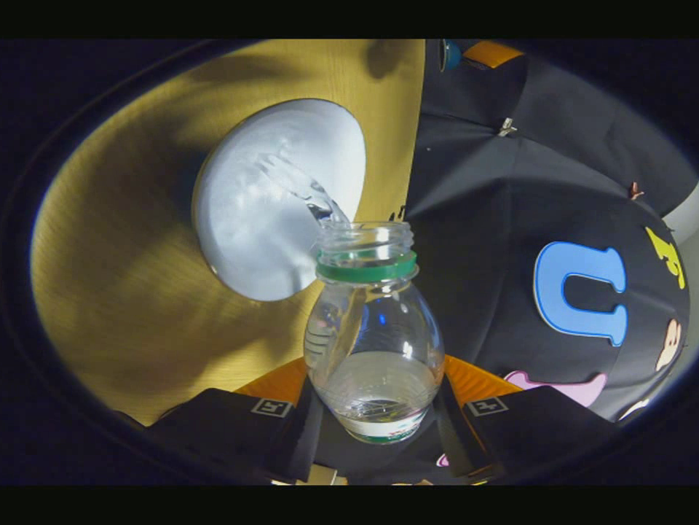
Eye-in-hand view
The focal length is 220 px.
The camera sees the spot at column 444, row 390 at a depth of 8.5 cm.
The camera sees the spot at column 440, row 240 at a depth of 52.5 cm.
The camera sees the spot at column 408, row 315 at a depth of 8.8 cm.
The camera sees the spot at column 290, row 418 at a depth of 6.2 cm.
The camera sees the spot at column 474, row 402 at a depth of 6.2 cm.
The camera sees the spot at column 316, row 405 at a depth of 8.8 cm.
